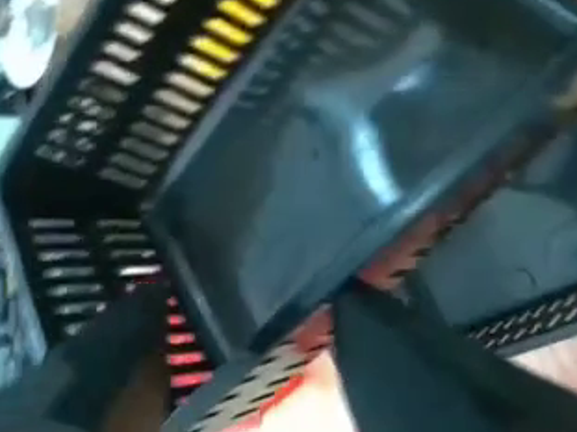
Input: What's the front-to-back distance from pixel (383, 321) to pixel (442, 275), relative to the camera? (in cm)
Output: Looks like 22.2 cm.
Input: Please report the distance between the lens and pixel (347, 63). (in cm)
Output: Estimated at 18.4 cm.
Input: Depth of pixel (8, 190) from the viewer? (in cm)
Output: Pixel (8, 190) sits about 19.2 cm away.
